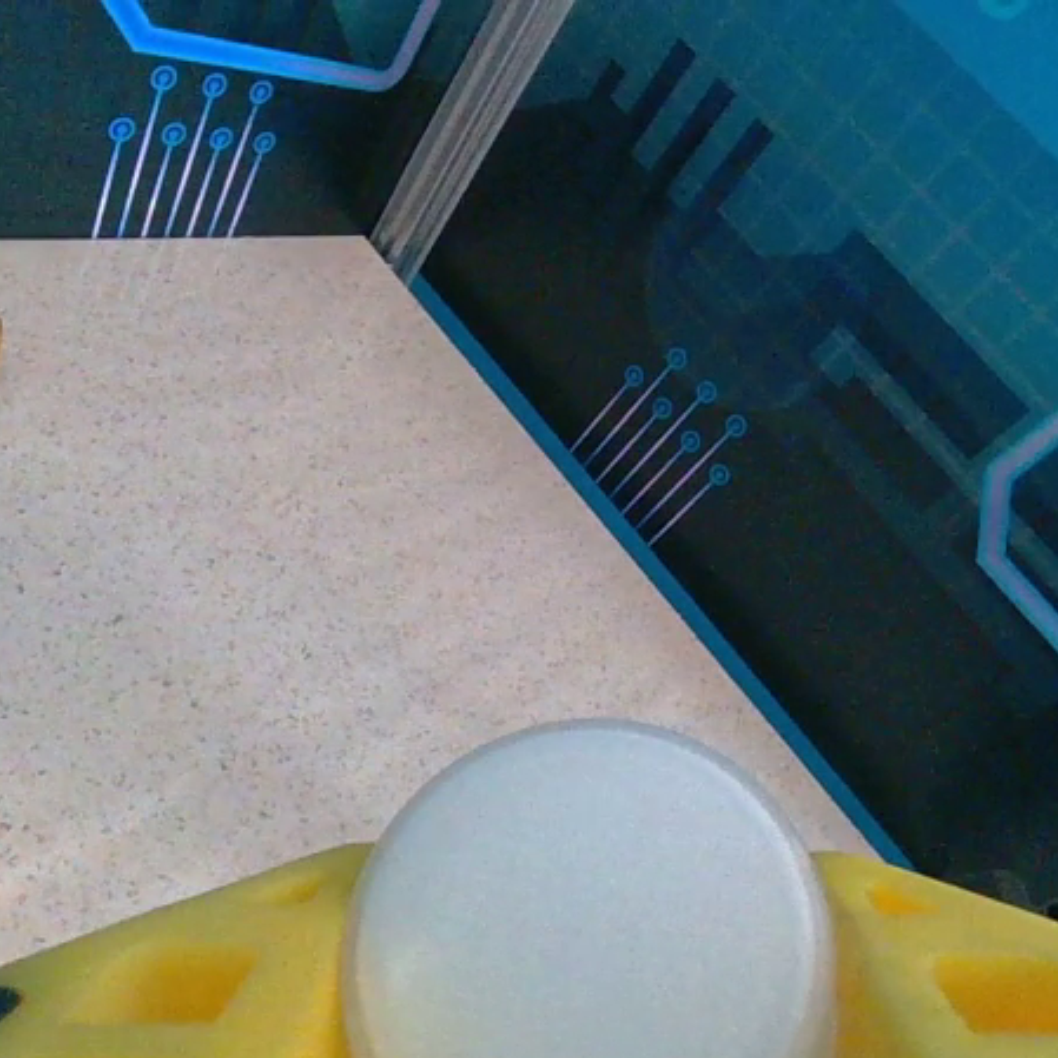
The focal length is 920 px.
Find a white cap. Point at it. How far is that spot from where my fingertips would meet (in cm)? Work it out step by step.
Where the fingertips would meet: pixel (594, 901), depth ≈ 9.3 cm
White cap: pixel (590, 936), depth ≈ 6.9 cm
Ahead = object depth - fingertip depth = 6.9 - 9.3 = -2.4 cm
Right of the fingertips ≈ -0.1 cm
Down from the fingertips ≈ -0.6 cm
Straight-line distance = √(ahead² + right² + down²) = √((-2.4)² + (-0.1)² + (-0.6)²) = 2.5 cm
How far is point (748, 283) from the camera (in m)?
0.69
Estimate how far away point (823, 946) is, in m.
0.07
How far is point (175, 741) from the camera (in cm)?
45.5
